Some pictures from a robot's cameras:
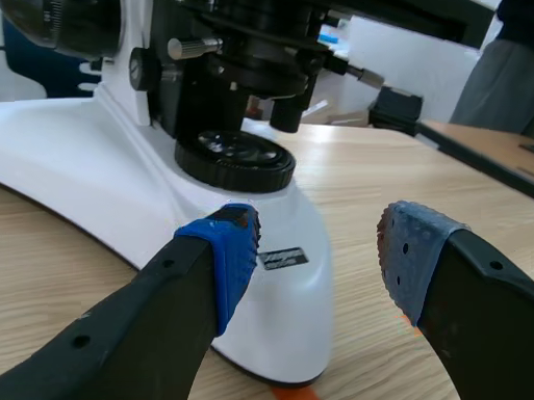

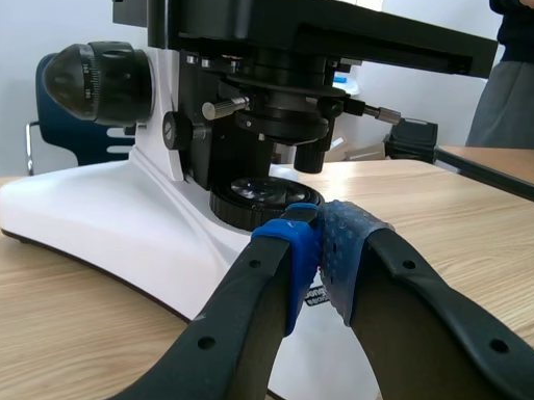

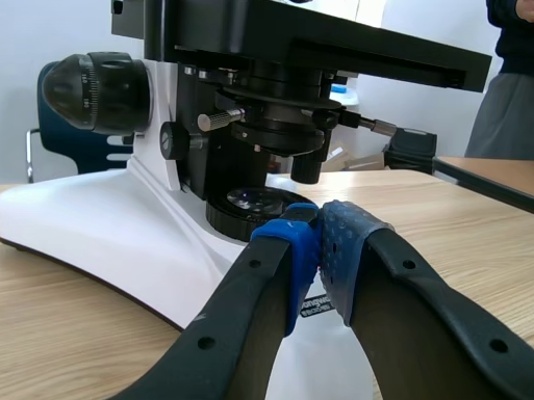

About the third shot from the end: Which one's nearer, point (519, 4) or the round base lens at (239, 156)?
the round base lens at (239, 156)

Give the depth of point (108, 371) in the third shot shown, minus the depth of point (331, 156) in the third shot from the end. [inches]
-12.4 inches

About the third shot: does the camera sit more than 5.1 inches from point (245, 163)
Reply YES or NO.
YES

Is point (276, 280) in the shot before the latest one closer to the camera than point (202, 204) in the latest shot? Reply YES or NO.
YES

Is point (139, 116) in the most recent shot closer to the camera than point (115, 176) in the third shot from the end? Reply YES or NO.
NO

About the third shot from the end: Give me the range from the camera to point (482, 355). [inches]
3.6 inches

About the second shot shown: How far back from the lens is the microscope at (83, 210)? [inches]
10.4 inches

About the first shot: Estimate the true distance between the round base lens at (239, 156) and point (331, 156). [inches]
13.2 inches

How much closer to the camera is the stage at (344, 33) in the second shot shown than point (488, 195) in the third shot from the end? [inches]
15.7 inches

